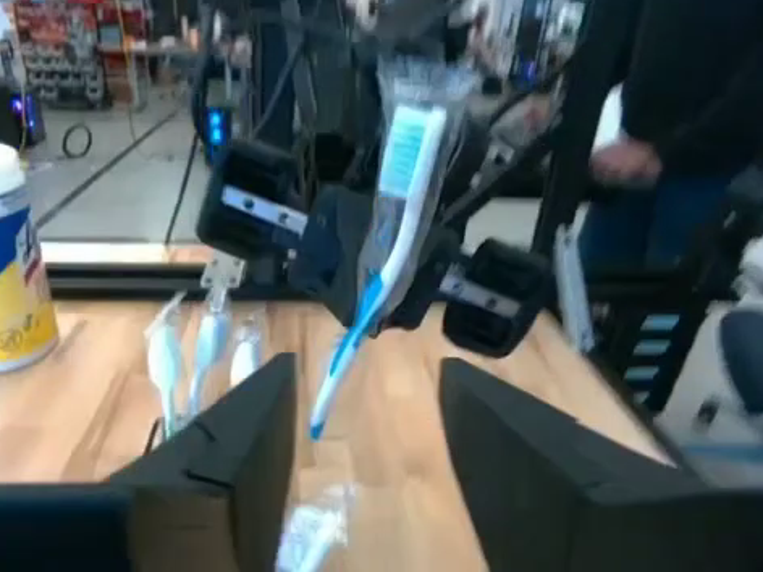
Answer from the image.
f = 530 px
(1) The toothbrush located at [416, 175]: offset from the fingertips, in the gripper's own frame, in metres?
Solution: right by 0.027; up by 0.026; forward by 0.115
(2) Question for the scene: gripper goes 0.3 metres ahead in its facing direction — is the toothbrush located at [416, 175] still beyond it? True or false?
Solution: false
